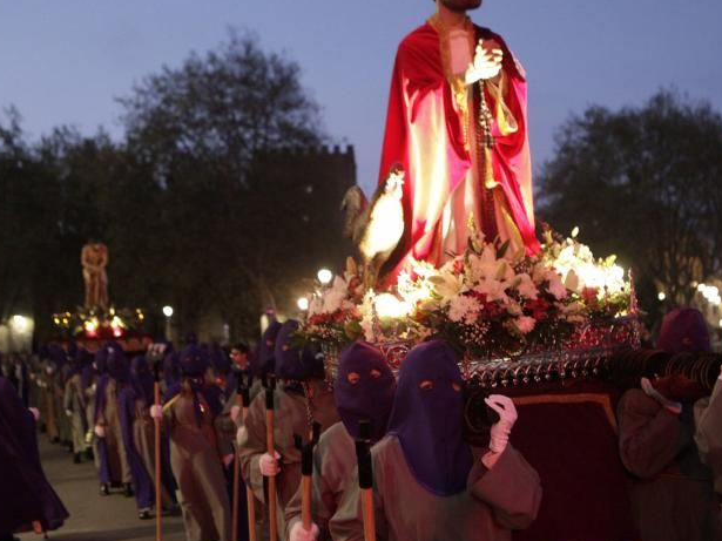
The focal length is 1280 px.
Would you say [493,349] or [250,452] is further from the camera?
[250,452]

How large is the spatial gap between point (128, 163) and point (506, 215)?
4480 cm

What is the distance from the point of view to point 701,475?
608 centimetres

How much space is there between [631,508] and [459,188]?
225cm

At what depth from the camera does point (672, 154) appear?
167ft

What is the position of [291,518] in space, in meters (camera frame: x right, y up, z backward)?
(-0.31, -1.10, -5.69)

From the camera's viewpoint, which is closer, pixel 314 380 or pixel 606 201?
pixel 314 380

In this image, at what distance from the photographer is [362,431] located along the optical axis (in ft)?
15.3

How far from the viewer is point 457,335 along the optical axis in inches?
247

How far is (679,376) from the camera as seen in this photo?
18.0 ft

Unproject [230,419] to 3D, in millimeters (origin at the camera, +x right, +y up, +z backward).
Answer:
(-1103, -1265, -10945)

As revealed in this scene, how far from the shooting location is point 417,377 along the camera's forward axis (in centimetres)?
464

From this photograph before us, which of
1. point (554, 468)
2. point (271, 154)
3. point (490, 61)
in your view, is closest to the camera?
point (554, 468)

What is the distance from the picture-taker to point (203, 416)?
12.0m

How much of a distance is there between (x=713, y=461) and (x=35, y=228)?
5771cm

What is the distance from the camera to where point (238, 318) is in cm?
5694

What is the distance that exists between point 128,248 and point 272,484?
147 ft

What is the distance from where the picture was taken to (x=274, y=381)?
907 cm

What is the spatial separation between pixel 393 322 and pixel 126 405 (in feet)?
29.1

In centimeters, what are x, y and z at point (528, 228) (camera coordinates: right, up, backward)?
(99, 25, -752)

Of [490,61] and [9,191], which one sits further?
[9,191]

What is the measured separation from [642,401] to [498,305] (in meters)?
0.85

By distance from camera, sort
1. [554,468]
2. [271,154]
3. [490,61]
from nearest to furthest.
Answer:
[554,468], [490,61], [271,154]
